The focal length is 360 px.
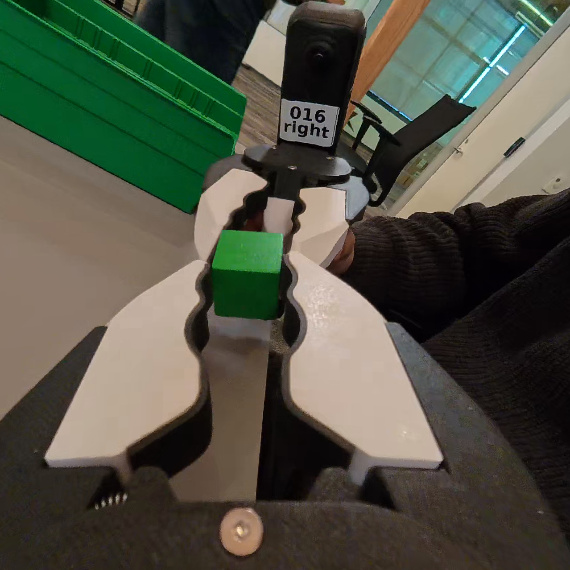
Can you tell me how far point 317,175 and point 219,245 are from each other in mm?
115

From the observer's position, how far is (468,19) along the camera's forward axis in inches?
195.45

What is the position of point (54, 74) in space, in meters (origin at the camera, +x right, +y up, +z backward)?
(-0.206, 0.186, -0.299)

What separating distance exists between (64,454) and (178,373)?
26 millimetres

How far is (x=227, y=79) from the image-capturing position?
3.884ft

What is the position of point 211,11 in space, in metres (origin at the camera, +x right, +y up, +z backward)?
(-0.220, 0.786, -1.020)

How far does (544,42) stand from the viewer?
3233 mm

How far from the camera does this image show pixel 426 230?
0.390 metres

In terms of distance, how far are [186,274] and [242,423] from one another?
0.531 ft

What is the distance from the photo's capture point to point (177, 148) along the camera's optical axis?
1.123 ft

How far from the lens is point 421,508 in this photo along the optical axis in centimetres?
5.8

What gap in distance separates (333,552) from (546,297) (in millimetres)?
313

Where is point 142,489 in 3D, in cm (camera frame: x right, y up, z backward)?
(-2.3, -3.3, -5.5)

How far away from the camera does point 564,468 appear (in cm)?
21.8

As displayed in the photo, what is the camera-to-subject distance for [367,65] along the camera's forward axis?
2629mm

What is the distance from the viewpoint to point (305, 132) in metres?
0.256

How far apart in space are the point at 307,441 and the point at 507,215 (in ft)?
1.333

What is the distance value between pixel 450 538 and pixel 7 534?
0.065 meters
